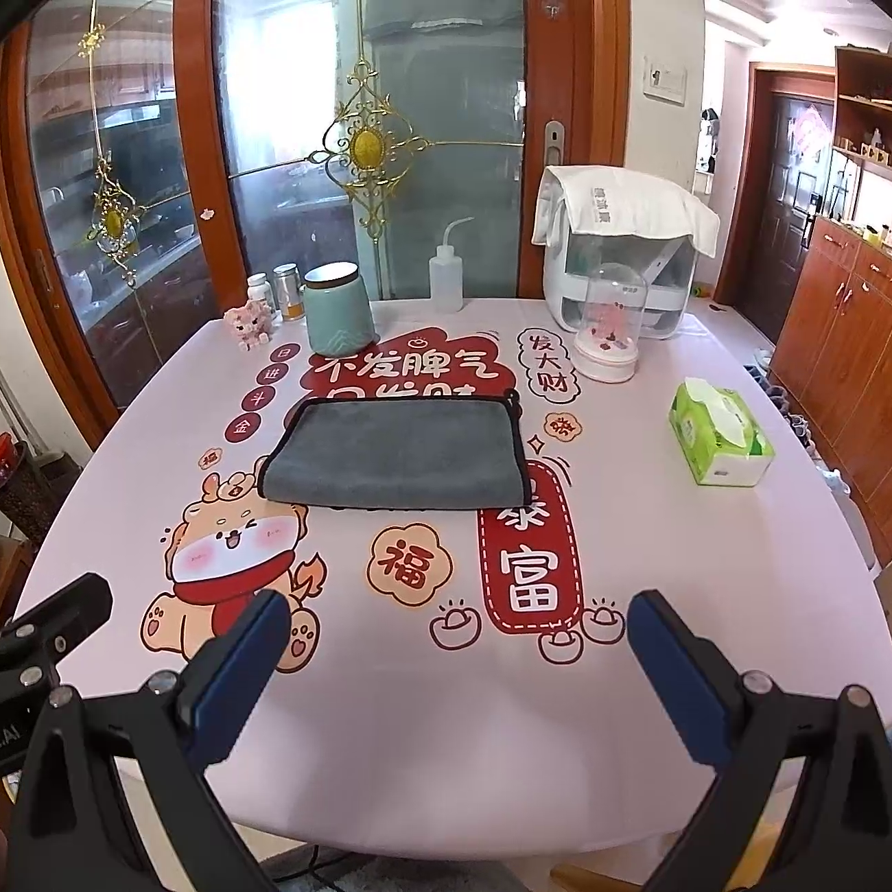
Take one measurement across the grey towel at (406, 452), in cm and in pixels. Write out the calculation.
True size ≈ 29.7 cm
Opposite edges: (267, 459), (522, 448)
Apparent size = √((522 - 267)² + (459 - 448)²) = 255 px
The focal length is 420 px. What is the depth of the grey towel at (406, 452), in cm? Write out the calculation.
Distance = focal length · true size / apparent size = 420 · 29.7 / 255 = 48.9 cm
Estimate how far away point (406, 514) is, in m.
0.437
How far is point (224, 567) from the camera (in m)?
0.386
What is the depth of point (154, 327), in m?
0.894
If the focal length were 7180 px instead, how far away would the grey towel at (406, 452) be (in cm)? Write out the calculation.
Distance = focal length · true size / apparent size = 7180 · 29.7 / 255 = 836.3 cm
